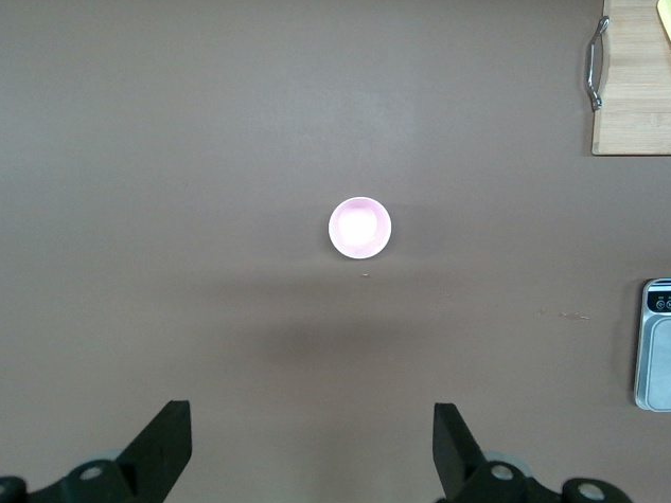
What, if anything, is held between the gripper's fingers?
Nothing
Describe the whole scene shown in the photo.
A small, round, pale pink cup or bowl sits near the middle of a plain grey-brown surface. A light wooden board with a metal handle is in the top right corner, and a silvery device with a dark panel is partly visible at the right edge. Two black gripper fingers reach in from the bottom.
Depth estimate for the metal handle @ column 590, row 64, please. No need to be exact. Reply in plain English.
The distance between the lens and the metal handle @ column 590, row 64 is 22 inches.
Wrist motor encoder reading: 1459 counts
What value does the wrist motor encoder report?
1459 counts
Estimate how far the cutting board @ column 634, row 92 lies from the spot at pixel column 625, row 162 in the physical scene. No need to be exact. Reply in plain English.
The distance from the spot at pixel column 625, row 162 to the cutting board @ column 634, row 92 is 4 inches.
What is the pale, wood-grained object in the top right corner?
It looks like a wooden board or tray with a metal handle.
